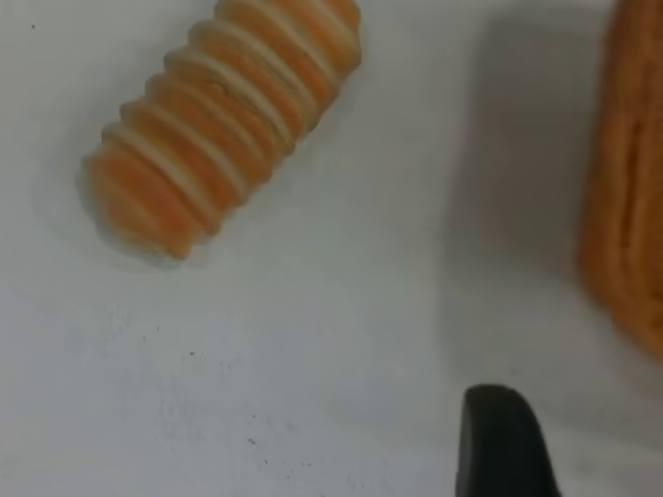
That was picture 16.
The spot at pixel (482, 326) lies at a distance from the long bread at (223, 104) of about 5.2 inches.
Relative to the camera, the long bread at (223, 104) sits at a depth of 12.3 inches.
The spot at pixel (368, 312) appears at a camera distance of 14.2 inches.
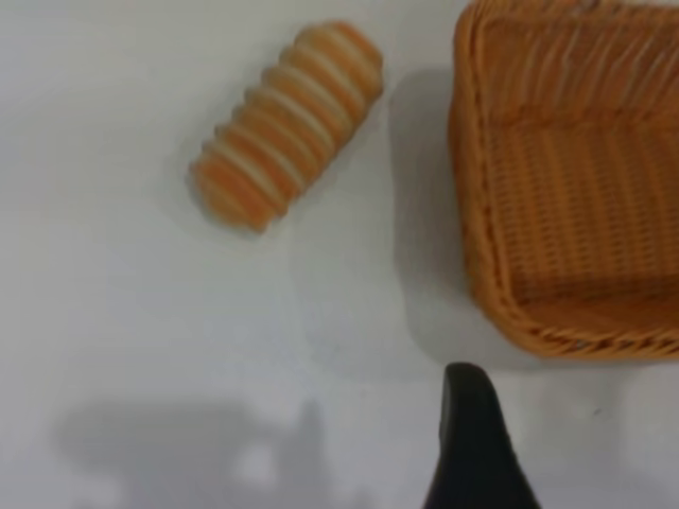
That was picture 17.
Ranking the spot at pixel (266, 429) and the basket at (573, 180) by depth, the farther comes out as the basket at (573, 180).
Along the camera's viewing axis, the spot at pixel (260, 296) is 12.9 inches out.
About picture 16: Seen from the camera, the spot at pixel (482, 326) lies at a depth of 14.6 inches.
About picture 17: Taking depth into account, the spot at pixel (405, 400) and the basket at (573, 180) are 6.4 inches apart.
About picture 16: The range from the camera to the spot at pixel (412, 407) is 13.9 inches.
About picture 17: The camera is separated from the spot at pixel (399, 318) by 13.3 inches.
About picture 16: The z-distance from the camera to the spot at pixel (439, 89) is 15.9 inches.
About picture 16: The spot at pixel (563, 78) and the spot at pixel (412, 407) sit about 6.4 inches from each other.
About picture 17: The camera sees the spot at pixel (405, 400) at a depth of 12.8 inches.
